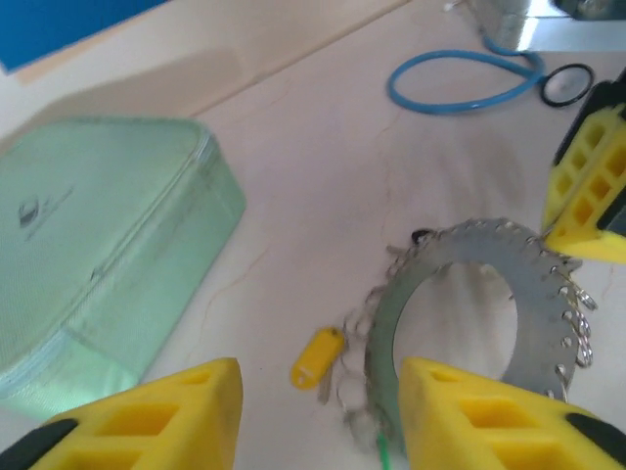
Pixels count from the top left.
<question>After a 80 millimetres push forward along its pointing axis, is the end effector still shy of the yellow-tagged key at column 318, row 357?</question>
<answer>Yes.</answer>
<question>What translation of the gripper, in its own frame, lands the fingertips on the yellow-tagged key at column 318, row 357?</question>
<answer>Right by 1 millimetre, down by 118 millimetres, forward by 131 millimetres.</answer>
